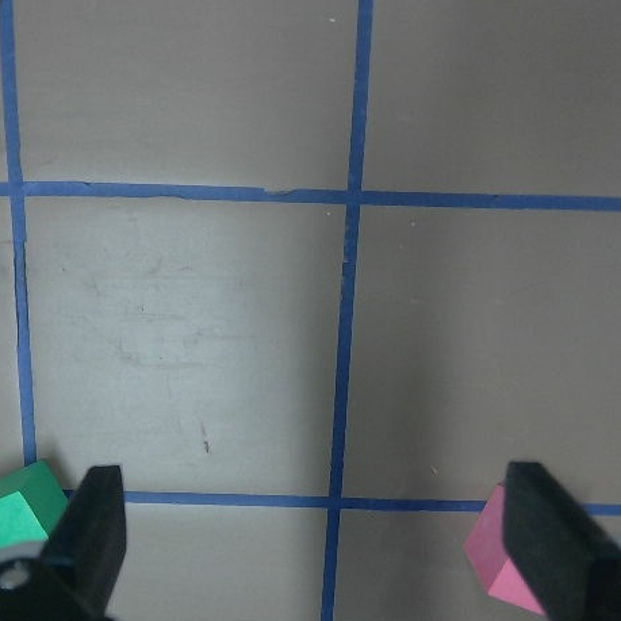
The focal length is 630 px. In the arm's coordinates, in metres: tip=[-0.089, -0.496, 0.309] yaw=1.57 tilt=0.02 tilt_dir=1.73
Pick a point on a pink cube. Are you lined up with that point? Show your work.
Pink cube: pixel (502, 581)
Spot straight below the gripper: (287, 290)
Offset right in the picture ≈ 0.151 m
Offset up in the picture ≈ -0.204 m
Picture right, in the arm's axes = (cos(yaw), sin(yaw)) = (cos(1.57), sin(1.57)) = (0.001, 1.000)
Picture up, in the arm's axes = (-sin(yaw), cos(yaw)) = (-1.000, 0.001)
Move = offset right · picture right + offset up · picture up = 0.151 · (0.001, 1.000) + (-0.204) · (-1.000, 0.001) = (0.204, 0.151) m
Target = tip + move = (-0.089, -0.496) + (0.204, 0.151) = (0.115, -0.345) m
Length of the move = √(0.204² + 0.151²) = 0.254 m
Lined up (within 0.02 m)? 0.254 ≥ 0.02, so no
